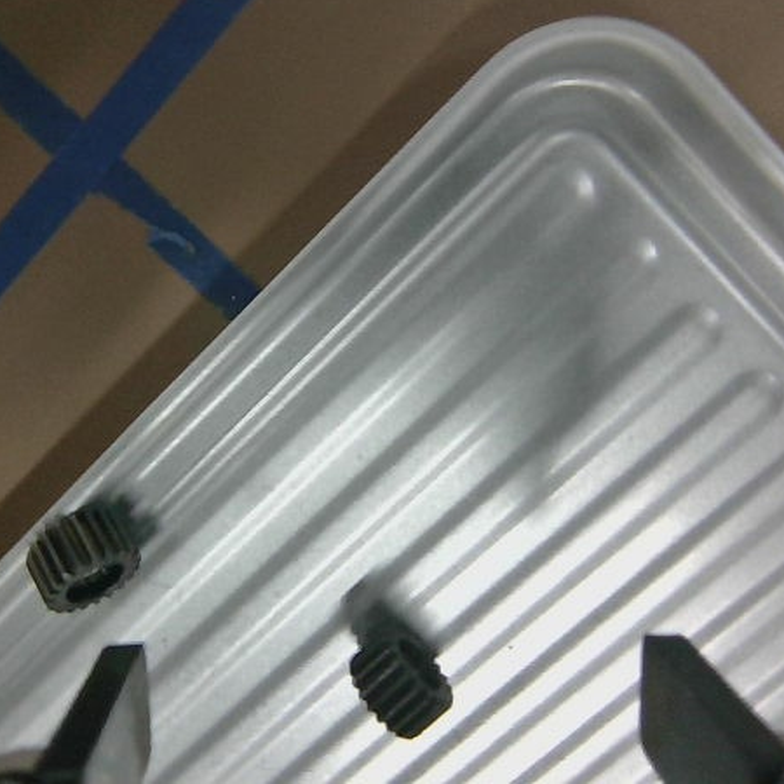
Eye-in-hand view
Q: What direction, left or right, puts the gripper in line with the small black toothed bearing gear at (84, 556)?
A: left
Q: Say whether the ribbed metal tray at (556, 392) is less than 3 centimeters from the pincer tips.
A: no
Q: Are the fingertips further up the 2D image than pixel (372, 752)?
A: yes
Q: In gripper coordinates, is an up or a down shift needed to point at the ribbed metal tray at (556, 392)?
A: up
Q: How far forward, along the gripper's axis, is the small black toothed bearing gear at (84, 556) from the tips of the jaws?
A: 0.8 centimeters
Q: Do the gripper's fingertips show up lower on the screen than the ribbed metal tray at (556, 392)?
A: yes
